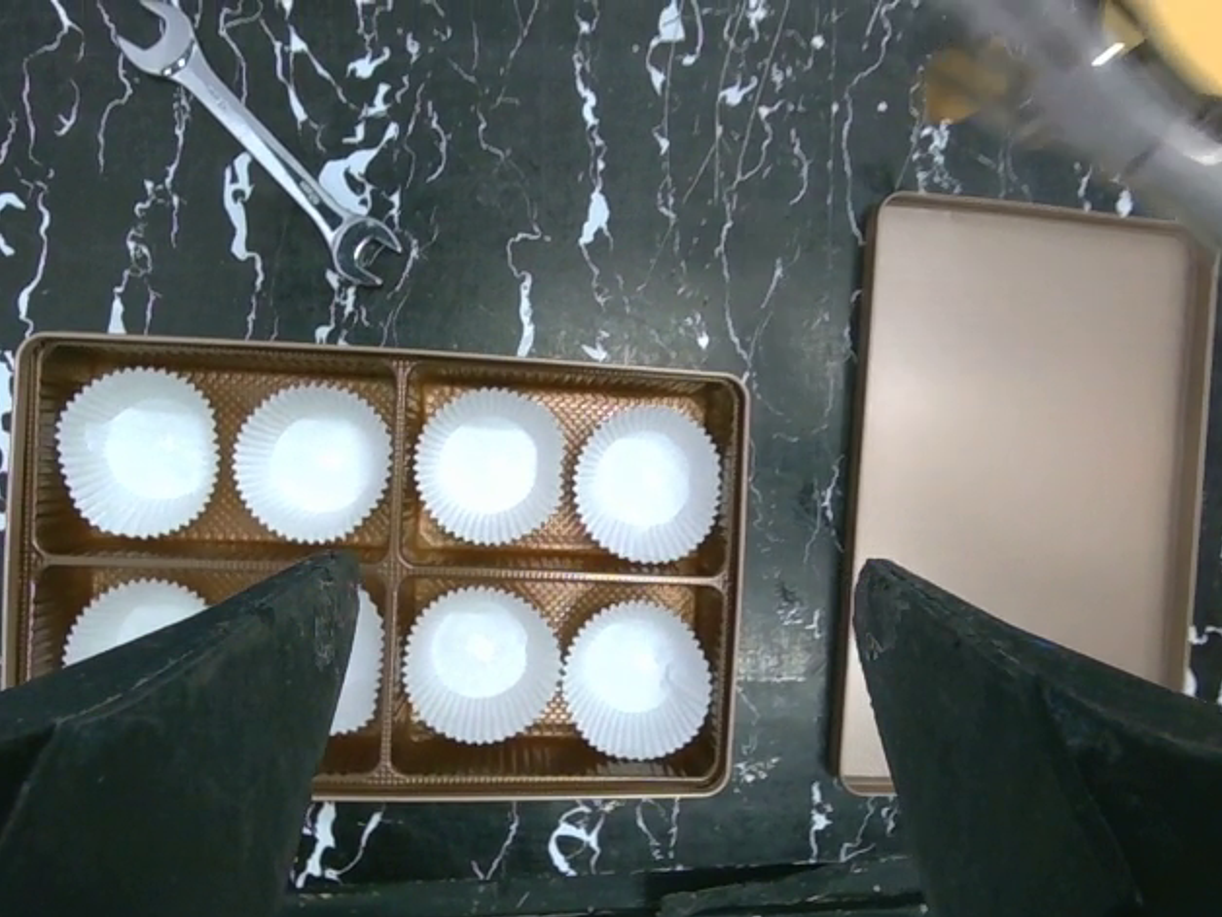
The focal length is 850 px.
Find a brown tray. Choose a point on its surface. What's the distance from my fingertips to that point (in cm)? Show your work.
Where the fingertips would meet: pixel (601, 576), depth ≈ 14.9 cm
Brown tray: pixel (392, 760), depth ≈ 38.6 cm
Forward = object depth - fingertip depth = 38.6 - 14.9 = 23.7 cm
Right of the fingertips ≈ -10.0 cm
Down from the fingertips ≈ 11.3 cm
Straight-line distance = √(forward² + right² + down²) = √(23.7² + (-10.0)² + 11.3²) = 28.1 cm
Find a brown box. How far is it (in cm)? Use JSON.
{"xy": [1040, 306], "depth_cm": 46.7}
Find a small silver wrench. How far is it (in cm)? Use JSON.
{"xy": [174, 59], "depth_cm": 40.6}
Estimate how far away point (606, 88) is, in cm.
43.5
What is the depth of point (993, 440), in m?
0.47
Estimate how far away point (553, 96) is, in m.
0.43
